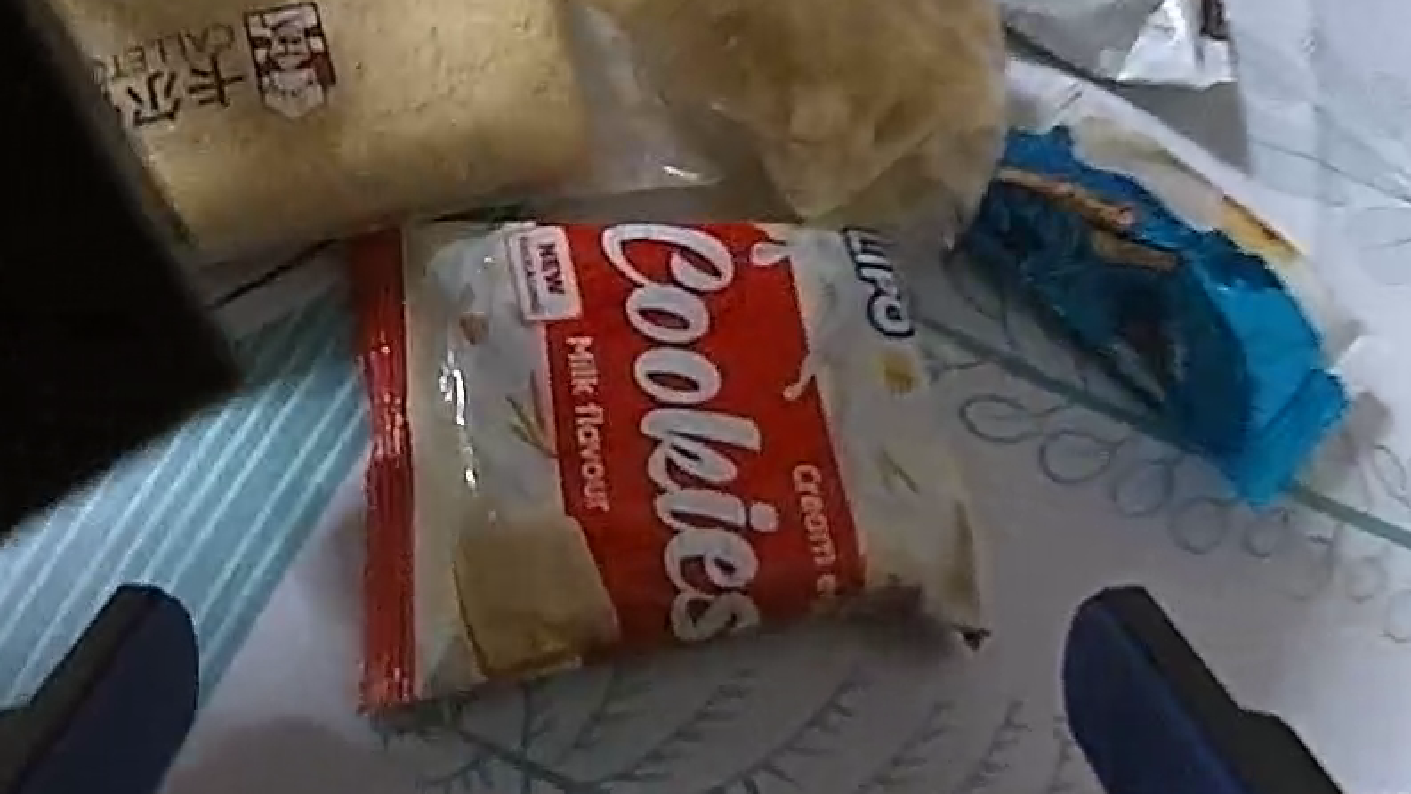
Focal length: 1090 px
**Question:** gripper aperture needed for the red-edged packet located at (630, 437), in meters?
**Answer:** 0.077 m

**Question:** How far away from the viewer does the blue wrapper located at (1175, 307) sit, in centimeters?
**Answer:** 15.5 cm

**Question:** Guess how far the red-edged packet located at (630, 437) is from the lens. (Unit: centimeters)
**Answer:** 13.6 cm

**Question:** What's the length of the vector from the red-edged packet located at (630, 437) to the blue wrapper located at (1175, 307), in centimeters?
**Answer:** 8.8 cm

